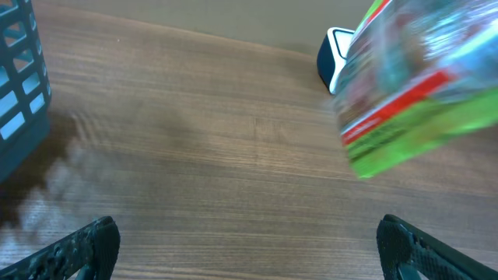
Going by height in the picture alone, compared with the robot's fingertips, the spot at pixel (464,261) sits lower.
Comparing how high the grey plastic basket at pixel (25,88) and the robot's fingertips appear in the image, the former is higher.
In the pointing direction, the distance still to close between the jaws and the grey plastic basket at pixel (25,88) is 5.6 inches.
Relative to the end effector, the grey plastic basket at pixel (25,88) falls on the left.
